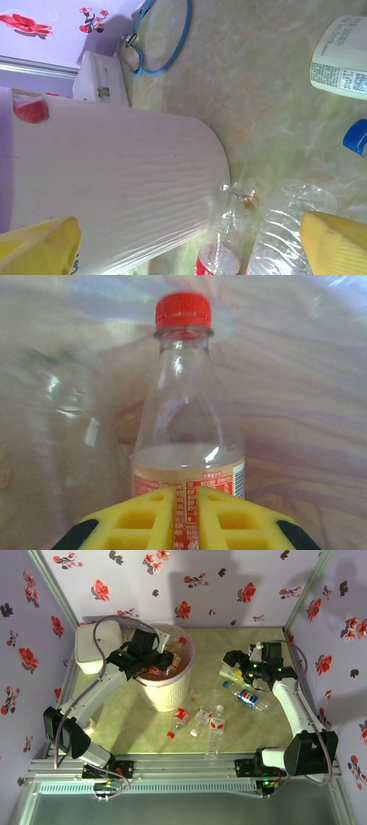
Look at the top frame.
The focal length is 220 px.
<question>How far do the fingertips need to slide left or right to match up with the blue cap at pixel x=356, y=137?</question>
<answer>152 mm right</answer>
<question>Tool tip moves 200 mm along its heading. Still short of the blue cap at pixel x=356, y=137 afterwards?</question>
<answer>no</answer>
